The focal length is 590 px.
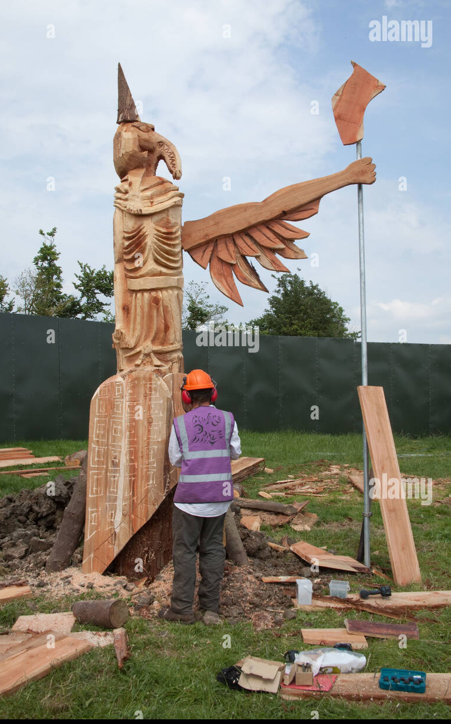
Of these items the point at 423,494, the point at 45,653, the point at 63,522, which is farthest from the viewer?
the point at 423,494

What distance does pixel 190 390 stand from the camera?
4.12 meters

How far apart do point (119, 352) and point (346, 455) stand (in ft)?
22.0

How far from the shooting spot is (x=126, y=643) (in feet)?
10.9

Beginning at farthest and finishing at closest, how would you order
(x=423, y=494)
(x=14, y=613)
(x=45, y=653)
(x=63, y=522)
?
(x=423, y=494) → (x=63, y=522) → (x=14, y=613) → (x=45, y=653)

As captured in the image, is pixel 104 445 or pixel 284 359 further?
pixel 284 359

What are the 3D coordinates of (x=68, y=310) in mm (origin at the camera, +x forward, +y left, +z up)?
(20918, 5567, 1845)

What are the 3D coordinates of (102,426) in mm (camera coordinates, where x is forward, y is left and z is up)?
(4458, 930, -492)

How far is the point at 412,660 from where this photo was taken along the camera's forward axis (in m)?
3.24

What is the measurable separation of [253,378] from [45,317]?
4547 mm

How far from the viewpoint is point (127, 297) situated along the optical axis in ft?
15.5

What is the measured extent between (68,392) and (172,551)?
291 inches

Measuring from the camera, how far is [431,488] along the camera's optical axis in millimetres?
7804

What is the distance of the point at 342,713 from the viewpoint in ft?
8.91

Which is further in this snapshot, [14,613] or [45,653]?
[14,613]

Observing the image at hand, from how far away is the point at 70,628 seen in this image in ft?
11.7

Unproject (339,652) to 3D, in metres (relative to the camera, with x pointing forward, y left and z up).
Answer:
(3.24, -0.63, -1.60)

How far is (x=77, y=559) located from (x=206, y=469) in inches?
59.5

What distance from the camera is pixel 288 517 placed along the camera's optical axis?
6222mm

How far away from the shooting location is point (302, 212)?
486cm

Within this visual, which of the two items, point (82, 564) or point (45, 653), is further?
point (82, 564)

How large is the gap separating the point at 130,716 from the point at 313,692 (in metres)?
0.88

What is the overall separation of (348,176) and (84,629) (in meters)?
3.85
